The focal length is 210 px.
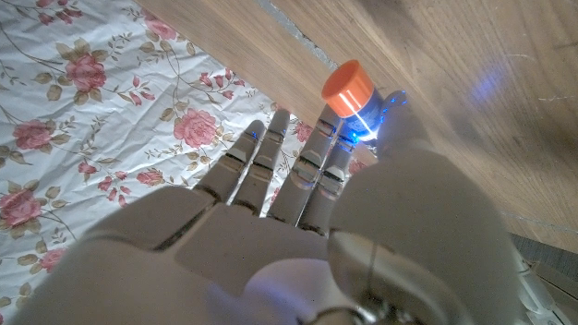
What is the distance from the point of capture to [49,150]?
14.37 inches

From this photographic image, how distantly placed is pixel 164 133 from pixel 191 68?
13.6 centimetres

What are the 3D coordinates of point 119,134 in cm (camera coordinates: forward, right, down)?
(40.2, -32.2, -4.9)

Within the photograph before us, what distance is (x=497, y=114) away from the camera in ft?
0.709

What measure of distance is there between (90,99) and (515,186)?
0.748 metres

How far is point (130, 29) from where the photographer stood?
39.4 centimetres

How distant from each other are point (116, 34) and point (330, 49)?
0.396 m

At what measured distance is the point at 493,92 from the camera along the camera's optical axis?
19.4 cm

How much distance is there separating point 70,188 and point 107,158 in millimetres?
74

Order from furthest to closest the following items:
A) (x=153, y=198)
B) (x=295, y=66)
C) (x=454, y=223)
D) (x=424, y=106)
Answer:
1. (x=295, y=66)
2. (x=424, y=106)
3. (x=153, y=198)
4. (x=454, y=223)

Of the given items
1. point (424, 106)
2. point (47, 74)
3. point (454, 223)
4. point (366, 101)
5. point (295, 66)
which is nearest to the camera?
point (454, 223)

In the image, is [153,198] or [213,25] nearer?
[153,198]

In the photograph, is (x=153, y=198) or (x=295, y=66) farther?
(x=295, y=66)

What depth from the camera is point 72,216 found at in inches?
14.99

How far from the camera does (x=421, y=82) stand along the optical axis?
226 mm

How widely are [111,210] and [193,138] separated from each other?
7.78 inches

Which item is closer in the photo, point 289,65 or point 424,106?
point 424,106

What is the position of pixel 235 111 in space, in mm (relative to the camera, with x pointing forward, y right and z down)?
(484, -122, -109)

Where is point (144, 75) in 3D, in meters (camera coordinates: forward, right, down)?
(0.408, -0.277, -0.154)

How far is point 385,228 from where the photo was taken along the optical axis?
0.044 m

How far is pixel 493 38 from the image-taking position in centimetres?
15.3

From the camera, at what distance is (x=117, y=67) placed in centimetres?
39.1

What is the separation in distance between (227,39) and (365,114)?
12.21 inches
